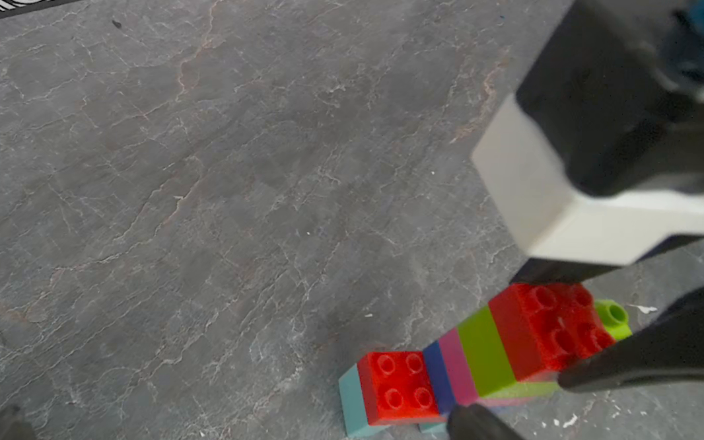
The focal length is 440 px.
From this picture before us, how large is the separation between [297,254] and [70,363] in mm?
171

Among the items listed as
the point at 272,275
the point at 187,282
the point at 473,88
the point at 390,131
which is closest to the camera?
the point at 187,282

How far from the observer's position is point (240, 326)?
302 mm

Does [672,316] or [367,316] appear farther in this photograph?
[367,316]

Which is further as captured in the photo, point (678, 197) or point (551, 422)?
point (551, 422)

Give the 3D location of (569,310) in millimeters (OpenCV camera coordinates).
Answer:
(81, 32, 207)

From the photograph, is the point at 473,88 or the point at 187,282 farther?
the point at 473,88

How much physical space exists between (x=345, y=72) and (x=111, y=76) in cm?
23.7

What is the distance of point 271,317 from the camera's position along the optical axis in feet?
1.03

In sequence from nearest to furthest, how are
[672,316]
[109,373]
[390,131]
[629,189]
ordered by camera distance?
[629,189] → [672,316] → [109,373] → [390,131]

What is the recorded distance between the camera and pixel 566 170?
98 mm

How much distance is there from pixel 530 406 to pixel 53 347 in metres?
0.32

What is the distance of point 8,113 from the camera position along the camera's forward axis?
1.033ft

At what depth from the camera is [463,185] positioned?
434 millimetres

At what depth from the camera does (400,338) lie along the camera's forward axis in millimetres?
340

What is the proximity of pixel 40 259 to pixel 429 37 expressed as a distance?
463mm

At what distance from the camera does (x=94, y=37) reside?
0.39m

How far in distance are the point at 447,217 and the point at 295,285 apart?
150mm

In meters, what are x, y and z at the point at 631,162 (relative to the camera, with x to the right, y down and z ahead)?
(0.046, -0.010, 0.089)

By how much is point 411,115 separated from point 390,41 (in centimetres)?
10.8

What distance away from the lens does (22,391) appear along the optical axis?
0.24 meters

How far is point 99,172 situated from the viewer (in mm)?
319

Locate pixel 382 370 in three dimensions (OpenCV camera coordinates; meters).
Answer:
(0.012, 0.075, 0.260)
